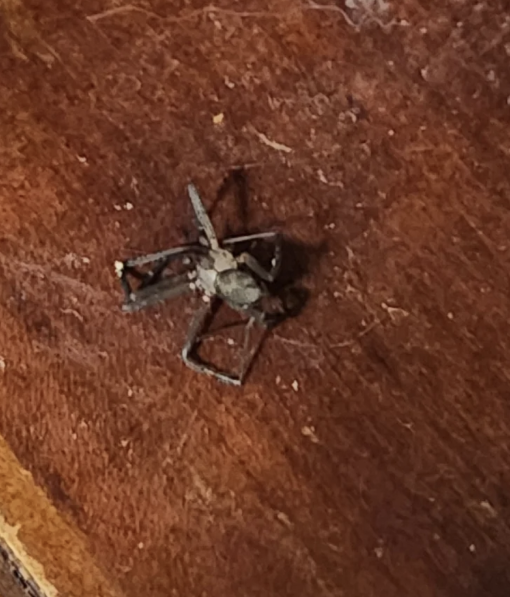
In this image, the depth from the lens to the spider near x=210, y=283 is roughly 8.2in.
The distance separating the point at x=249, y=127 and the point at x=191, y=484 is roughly 1.7in.
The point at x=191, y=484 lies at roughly 8.3in from the camera.
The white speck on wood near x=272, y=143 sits 8.4in from the camera.
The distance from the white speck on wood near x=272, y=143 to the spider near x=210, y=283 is 0.8in.
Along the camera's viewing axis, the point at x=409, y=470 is 8.3in out.
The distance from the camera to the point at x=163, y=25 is 8.4in.
